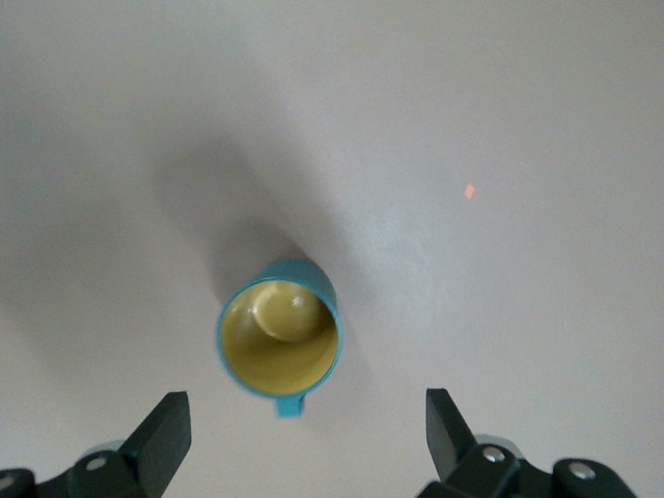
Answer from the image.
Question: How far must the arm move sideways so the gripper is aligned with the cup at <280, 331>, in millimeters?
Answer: Roughly 34 mm left for the cup at <280, 331>.

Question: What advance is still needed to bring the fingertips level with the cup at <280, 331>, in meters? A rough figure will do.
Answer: 0.18 m along the approach axis.

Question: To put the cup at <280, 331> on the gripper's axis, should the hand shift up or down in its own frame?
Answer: Go down.

